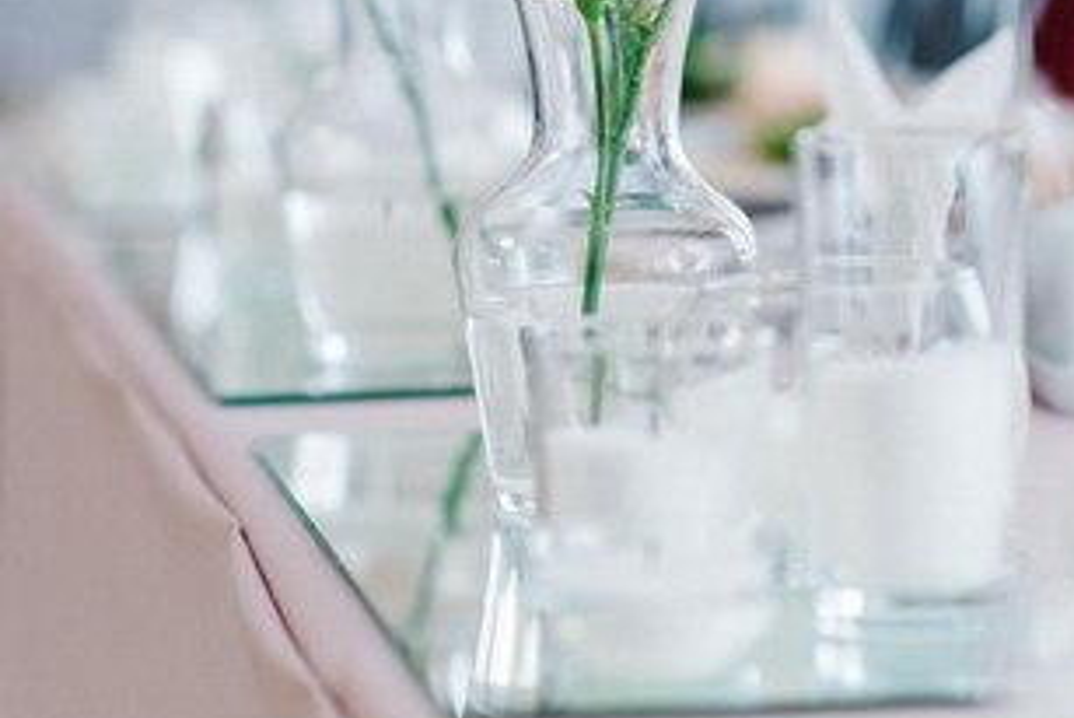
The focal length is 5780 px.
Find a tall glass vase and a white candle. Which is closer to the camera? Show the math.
Tall glass vase: at (585, 204), depth ≈ 157.2 cm
White candle: at (914, 467), depth ≈ 141.7 cm
Comparison: 141.7 < 157.2
Closer: white candle
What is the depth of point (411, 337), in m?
1.872
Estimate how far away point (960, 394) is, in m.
1.441
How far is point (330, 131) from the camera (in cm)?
192.1
